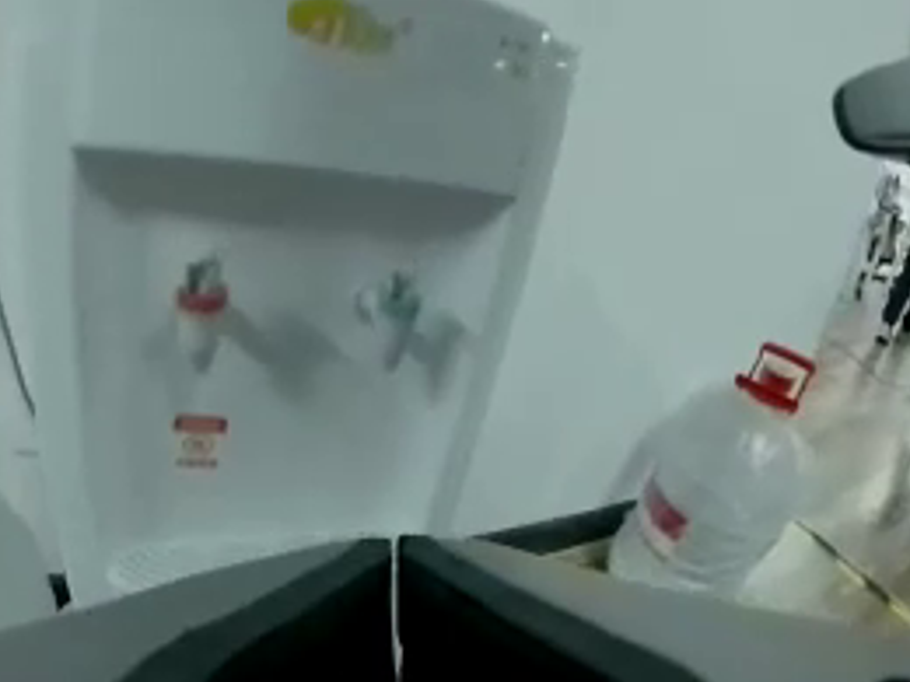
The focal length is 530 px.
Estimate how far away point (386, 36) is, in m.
0.24
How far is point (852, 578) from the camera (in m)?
0.95
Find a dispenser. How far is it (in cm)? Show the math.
Location: (295, 285)
Endpoints: (51, 262), (520, 282)
Span in the image = sqrt((520 - 51)^2 + (282 - 262)^2) = 469 px
True span ≈ 27.1 cm
Depth = focal length * true span / span in the image = 530 * 27.1 / 469 = 30.6 cm
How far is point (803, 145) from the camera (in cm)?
80.4
